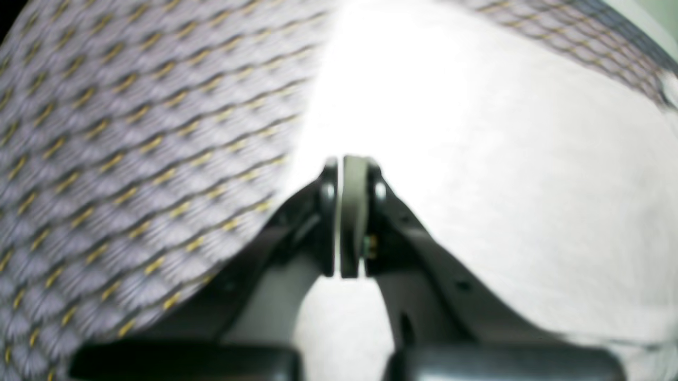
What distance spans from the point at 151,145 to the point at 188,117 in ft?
0.116

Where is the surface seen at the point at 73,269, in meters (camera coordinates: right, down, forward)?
(-0.185, 0.052, 0.194)

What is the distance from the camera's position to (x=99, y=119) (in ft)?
0.718

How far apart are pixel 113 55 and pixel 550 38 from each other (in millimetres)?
456

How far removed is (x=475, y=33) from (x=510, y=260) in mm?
248

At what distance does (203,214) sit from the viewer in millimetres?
219

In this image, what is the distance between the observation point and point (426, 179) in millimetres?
263

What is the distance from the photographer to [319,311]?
0.719 ft

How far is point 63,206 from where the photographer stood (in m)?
0.201

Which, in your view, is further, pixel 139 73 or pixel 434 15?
pixel 434 15

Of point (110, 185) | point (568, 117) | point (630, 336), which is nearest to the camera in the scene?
point (110, 185)

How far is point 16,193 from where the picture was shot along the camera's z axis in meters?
0.197

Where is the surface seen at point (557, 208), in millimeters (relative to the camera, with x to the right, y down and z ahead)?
(211, 15, 283)

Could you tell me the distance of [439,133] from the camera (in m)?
0.279

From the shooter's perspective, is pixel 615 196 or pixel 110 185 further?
pixel 615 196

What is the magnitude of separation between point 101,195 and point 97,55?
0.118 meters

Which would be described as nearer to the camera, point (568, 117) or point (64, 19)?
point (64, 19)

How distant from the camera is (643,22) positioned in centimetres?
38.7

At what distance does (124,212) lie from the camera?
20.8cm

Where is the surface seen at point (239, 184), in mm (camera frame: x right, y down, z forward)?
(-84, -7, 229)

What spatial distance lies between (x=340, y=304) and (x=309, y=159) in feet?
0.397

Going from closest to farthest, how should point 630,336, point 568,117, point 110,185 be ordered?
point 110,185, point 630,336, point 568,117

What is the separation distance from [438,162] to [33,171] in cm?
31.8
